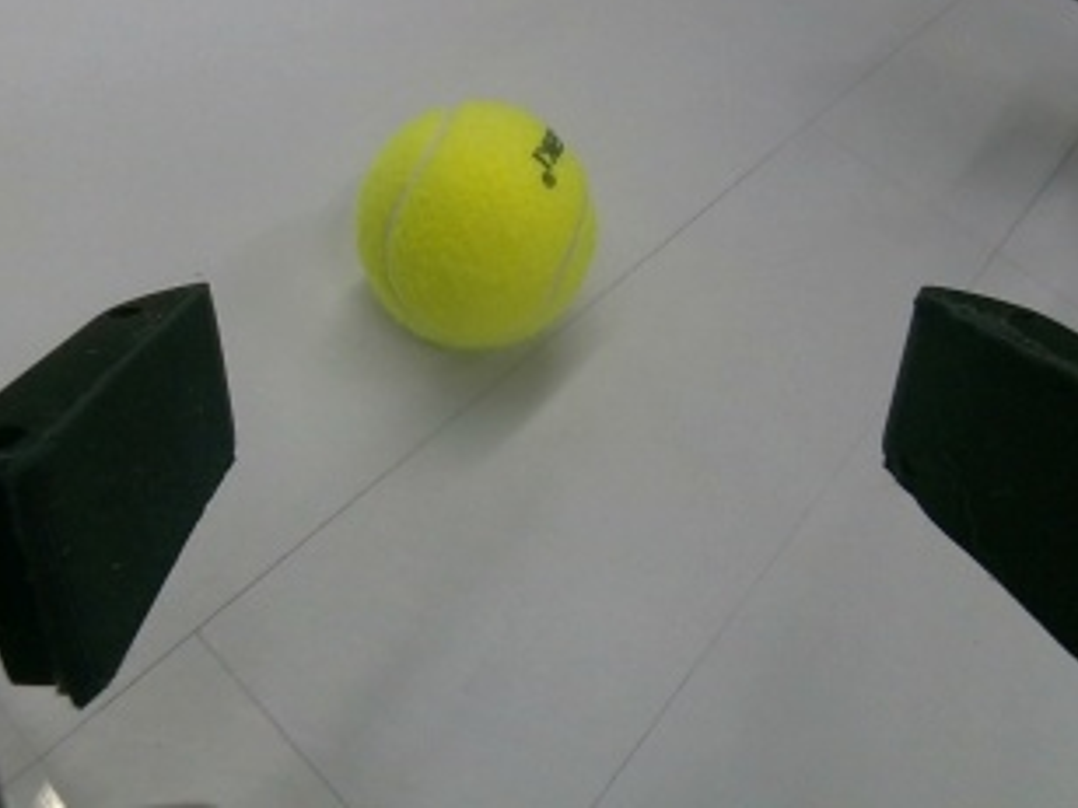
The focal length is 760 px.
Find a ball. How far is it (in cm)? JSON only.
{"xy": [474, 225], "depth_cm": 18.2}
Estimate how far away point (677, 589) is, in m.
0.20
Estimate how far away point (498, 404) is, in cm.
22.3
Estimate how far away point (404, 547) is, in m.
0.19
